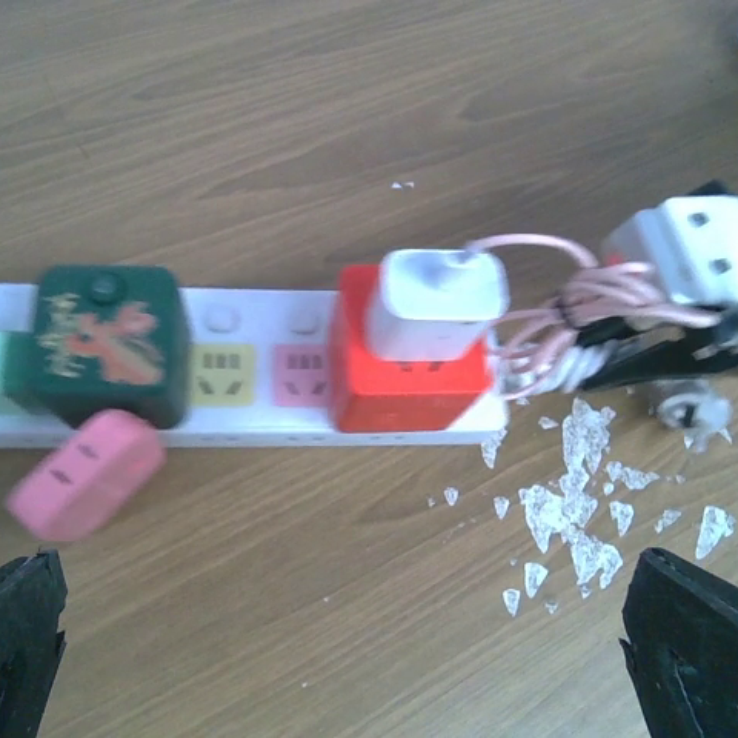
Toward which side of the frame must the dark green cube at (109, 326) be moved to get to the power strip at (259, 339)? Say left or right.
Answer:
right
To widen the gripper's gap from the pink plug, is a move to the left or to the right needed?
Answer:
right
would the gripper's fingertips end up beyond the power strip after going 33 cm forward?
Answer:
yes
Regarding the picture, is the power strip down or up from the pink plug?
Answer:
up
